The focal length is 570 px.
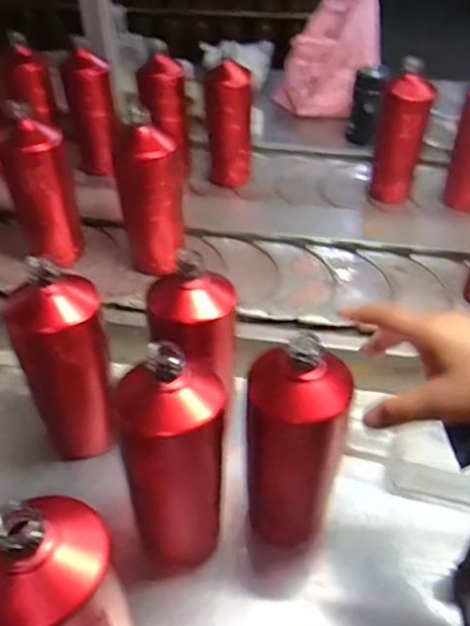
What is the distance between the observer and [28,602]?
0.989ft

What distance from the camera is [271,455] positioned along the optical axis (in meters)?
0.440

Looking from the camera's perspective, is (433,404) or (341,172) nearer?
(433,404)

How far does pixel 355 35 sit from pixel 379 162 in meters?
0.347

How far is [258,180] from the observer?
3.121ft

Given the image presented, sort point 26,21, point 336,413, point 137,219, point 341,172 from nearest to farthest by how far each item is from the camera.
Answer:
point 336,413, point 137,219, point 341,172, point 26,21

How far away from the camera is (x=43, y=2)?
1.936m

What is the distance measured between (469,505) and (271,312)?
31.1cm

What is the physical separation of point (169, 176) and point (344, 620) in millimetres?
510

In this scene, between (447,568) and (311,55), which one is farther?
(311,55)

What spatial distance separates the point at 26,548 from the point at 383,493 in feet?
1.203

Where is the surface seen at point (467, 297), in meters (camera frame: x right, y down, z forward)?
(0.309, -0.020, 0.742)

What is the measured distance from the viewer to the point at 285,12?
1.827 m

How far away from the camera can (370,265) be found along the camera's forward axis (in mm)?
789

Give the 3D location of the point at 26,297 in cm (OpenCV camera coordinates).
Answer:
(-17.3, -1.3, 47.5)

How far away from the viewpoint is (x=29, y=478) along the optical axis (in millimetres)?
583

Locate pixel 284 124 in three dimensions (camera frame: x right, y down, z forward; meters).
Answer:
(0.113, -0.425, 1.283)

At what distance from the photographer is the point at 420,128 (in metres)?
0.826

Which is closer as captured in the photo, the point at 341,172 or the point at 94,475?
the point at 94,475

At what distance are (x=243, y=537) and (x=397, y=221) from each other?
574 millimetres

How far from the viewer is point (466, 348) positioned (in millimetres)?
347

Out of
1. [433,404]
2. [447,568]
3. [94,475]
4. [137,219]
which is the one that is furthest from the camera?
[137,219]

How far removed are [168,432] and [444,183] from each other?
71.2 cm
